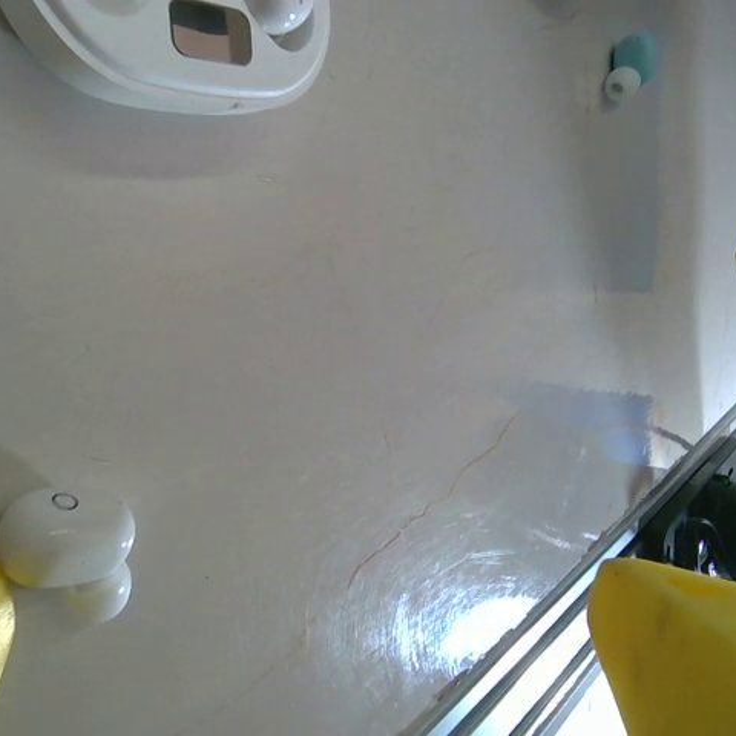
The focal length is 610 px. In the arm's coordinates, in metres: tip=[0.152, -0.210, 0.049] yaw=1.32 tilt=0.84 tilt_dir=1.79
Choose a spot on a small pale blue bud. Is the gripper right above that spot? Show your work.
Small pale blue bud: pixel (626, 69)
Going straight down, the gripper lands at: (168, 531)
Offset right in the picture ≈ 0.206 m
Offset up in the picture ≈ 0.134 m
Picture right, in the arm's axes = (cos(yaw), sin(yaw)) = (cos(1.32), sin(1.32)) = (0.248, 0.969)
Picture up, in the arm's axes = (-sin(yaw), cos(yaw)) = (-0.969, 0.248)
Move = offset right × picture right + offset up × picture up = 0.206 × (0.248, 0.969) + 0.134 × (-0.969, 0.248) = (-0.079, 0.233) m
Goal = tip + move = (0.152, -0.210) + (-0.079, 0.233) = (0.073, 0.023) m
Length of the move = √((-0.079)² + 0.233²) = 0.246 m
Lined up (within 0.02 m)? 0.246 ≥ 0.02, so no
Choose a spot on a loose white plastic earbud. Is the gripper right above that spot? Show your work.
Loose white plastic earbud: pixel (66, 534)
Going straight down, the gripper lands at: (168, 531)
Offset right in the picture ≈ -0.024 m
Offset up in the picture ≈ 0.007 m
Picture right, in the arm's axes = (cos(yaw), sin(yaw)) = (cos(1.32), sin(1.32)) = (0.248, 0.969)
Picture up, in the arm's axes = (-sin(yaw), cos(yaw)) = (-0.969, 0.248)
Move = offset right × picture right + offset up × picture up = -0.024 × (0.248, 0.969) + 0.007 × (-0.969, 0.248) = (-0.013, -0.022) m
Goal = tip + move = (0.152, -0.210) + (-0.013, -0.022) = (0.139, -0.232) m
Length of the move = √((-0.013)² + (-0.022)²) = 0.026 m
Lined up (within 0.02 m)? 0.026 ≥ 0.02, so no
